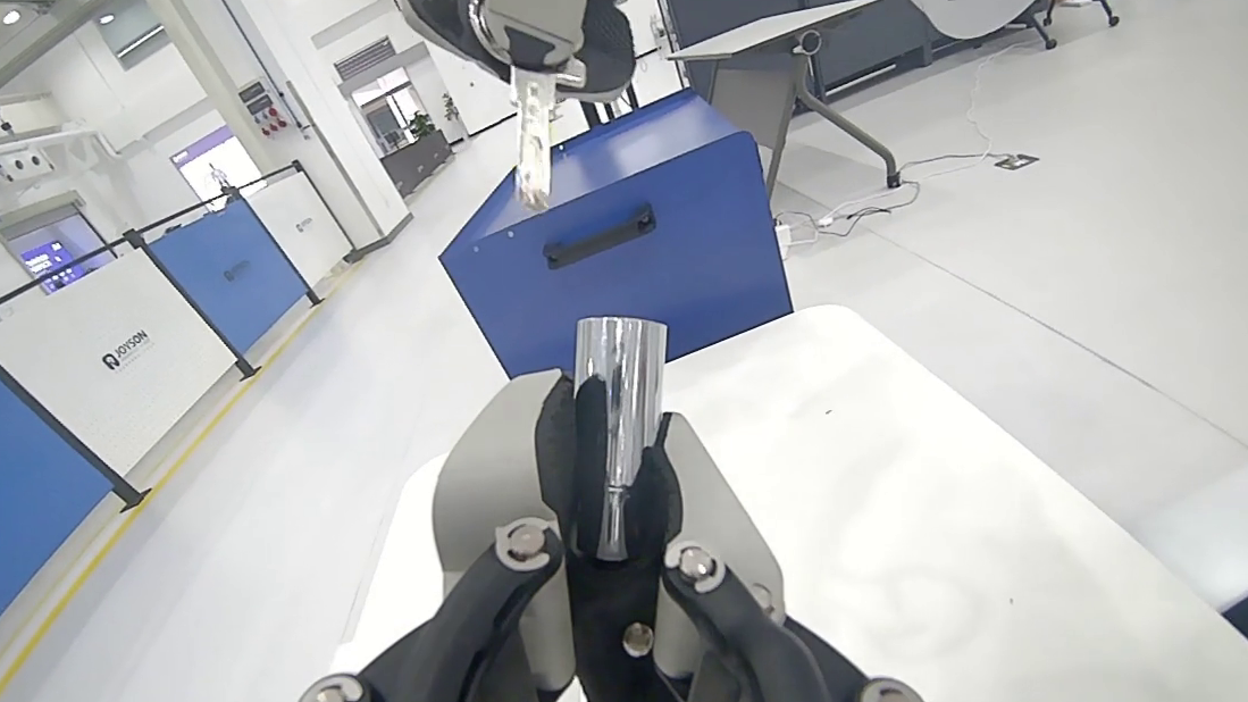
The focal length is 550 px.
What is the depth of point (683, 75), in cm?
386.0
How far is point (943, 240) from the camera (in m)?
1.869
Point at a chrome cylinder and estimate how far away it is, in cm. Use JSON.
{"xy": [620, 354], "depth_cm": 11.3}
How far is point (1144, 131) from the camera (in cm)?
192.8
